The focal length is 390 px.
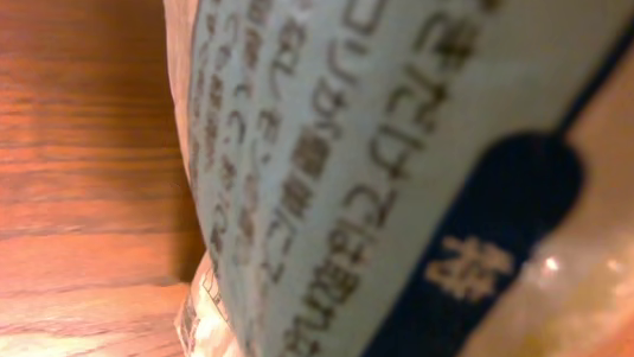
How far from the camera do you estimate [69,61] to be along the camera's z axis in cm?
17.1

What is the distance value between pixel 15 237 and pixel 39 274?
0.018 m

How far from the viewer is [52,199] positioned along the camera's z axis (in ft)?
0.545

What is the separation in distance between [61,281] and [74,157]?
55 mm

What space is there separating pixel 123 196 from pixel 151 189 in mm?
13

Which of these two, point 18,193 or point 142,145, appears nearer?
point 18,193

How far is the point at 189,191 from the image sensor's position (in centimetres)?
19.6

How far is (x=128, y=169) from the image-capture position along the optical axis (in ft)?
0.598

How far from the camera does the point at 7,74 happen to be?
0.521 feet

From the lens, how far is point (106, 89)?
0.584ft

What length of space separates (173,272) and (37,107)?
9.7cm

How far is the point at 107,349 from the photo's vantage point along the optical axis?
17.5 centimetres

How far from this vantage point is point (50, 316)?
0.538 feet

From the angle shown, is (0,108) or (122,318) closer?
(0,108)

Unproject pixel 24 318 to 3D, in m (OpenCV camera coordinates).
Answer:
(-0.124, 0.059, 0.159)

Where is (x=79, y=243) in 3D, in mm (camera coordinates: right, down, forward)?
(-107, 29, 171)

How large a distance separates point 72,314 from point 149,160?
0.251ft

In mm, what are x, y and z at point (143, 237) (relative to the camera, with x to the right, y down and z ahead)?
(-84, 29, 185)

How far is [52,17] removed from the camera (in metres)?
0.168
